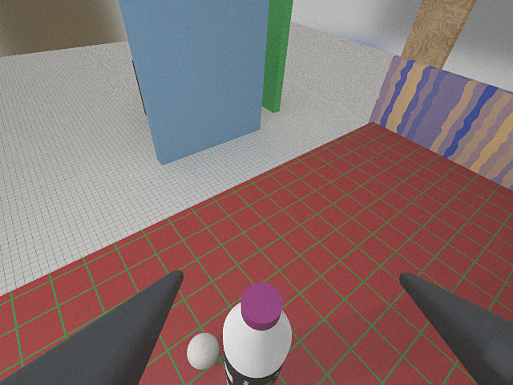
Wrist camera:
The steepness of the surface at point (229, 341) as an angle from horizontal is 66°.
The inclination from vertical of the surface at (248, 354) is 24°.
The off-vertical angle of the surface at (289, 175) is 90°.
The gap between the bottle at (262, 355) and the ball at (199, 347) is 11 mm.
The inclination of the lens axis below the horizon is 44°.
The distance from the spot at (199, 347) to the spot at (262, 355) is 131 mm.
